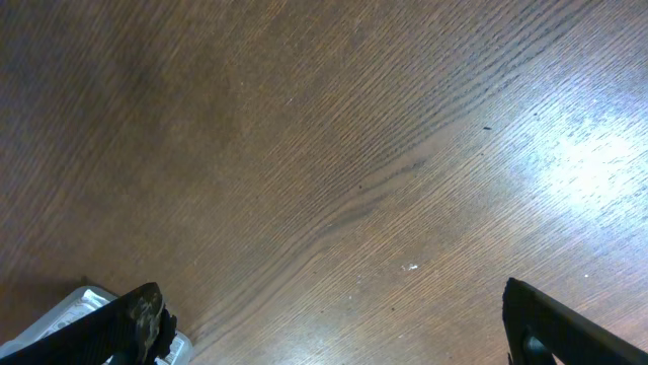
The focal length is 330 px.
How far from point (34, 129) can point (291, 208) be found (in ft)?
0.631

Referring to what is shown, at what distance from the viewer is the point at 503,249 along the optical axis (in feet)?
0.813

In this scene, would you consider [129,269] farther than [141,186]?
Yes

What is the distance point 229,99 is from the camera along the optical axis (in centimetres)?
21.9

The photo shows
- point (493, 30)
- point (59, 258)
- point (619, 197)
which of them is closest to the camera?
point (493, 30)

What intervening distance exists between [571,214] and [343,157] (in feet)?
0.557

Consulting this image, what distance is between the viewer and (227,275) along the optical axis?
27.0 cm

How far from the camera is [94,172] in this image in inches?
9.58

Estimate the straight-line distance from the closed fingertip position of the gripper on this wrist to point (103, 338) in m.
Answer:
0.053

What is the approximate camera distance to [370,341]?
28.7 cm

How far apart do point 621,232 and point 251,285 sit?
283 millimetres

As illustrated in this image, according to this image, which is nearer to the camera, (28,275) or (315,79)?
(315,79)

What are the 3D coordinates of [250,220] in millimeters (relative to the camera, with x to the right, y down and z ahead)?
(-54, 30, 250)

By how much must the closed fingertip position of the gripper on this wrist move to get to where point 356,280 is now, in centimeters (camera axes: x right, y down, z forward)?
(2.9, 4.5, 17.0)

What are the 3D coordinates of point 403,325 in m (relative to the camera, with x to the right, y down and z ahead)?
(0.070, 0.123, 0.279)

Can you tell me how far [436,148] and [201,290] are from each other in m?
0.220

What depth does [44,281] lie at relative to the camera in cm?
28.3

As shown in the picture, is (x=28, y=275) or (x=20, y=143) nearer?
(x=20, y=143)

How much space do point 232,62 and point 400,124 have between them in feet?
0.382

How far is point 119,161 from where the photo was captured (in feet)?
0.784

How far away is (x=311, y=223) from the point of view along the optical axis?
24.8cm

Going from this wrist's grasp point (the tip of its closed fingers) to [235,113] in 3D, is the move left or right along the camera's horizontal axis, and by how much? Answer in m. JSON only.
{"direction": "left", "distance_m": 0.058}

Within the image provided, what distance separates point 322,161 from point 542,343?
0.170m

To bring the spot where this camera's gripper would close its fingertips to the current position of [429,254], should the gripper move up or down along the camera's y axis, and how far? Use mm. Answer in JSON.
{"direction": "down", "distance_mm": 22}

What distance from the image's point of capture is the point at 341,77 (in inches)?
8.27

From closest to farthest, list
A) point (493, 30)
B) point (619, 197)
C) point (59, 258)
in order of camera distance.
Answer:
point (493, 30), point (619, 197), point (59, 258)

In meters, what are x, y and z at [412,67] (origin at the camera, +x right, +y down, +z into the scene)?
(0.057, -0.071, 0.206)
